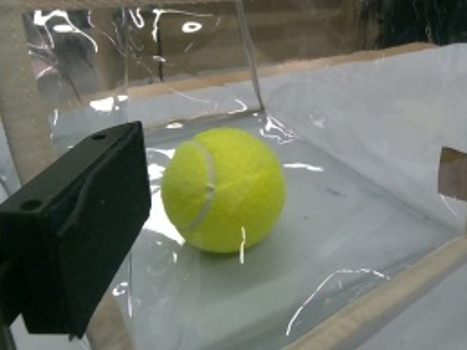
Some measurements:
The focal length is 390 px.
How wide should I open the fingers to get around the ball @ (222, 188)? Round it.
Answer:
7cm
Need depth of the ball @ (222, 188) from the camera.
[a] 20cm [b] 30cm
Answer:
[a] 20cm
